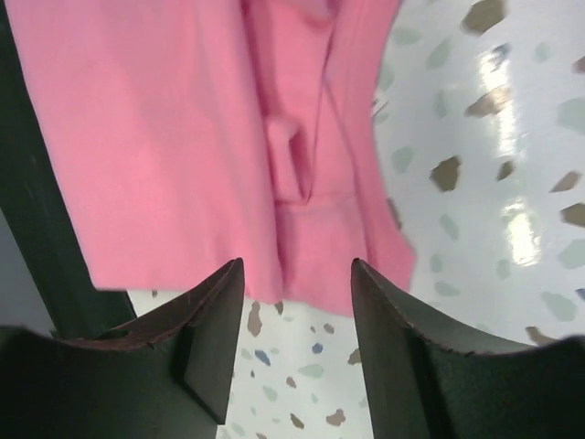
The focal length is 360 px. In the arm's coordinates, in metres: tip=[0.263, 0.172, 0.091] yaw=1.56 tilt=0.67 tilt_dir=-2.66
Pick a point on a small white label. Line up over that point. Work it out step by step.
Small white label: at (380, 100)
Spot straight below the gripper: (345, 217)
Offset right in the picture ≈ 0.017 m
Offset up in the picture ≈ 0.069 m
Picture right, in the arm's axes = (cos(yaw), sin(yaw)) = (cos(1.56), sin(1.56)) = (0.011, 1.000)
Picture up, in the arm's axes = (-sin(yaw), cos(yaw)) = (-1.000, 0.011)
Move = offset right · picture right + offset up · picture up = 0.017 · (0.011, 1.000) + 0.069 · (-1.000, 0.011) = (-0.069, 0.018) m
New position = tip + move = (0.263, 0.172) + (-0.069, 0.018) = (0.194, 0.190) m
Length of the move = √((-0.069)² + 0.018²) = 0.071 m
Lined up before moving (within 0.02 m)? 0.071 ≥ 0.02, so no
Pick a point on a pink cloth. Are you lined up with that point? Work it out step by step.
Pink cloth: at (206, 123)
Spot straight below the gripper: (345, 217)
Offset right in the picture ≈ -0.078 m
Offset up in the picture ≈ 0.057 m
Picture right, in the arm's axes = (cos(yaw), sin(yaw)) = (cos(1.56), sin(1.56)) = (0.011, 1.000)
Picture up, in the arm's axes = (-sin(yaw), cos(yaw)) = (-1.000, 0.011)
Move = offset right · picture right + offset up · picture up = -0.078 · (0.011, 1.000) + 0.057 · (-1.000, 0.011) = (-0.058, -0.077) m
New position = tip + move = (0.263, 0.172) + (-0.058, -0.077) = (0.205, 0.095) m
Length of the move = √((-0.058)² + (-0.077)²) = 0.096 m
Lined up (within 0.02 m)? 0.096 ≥ 0.02, so no
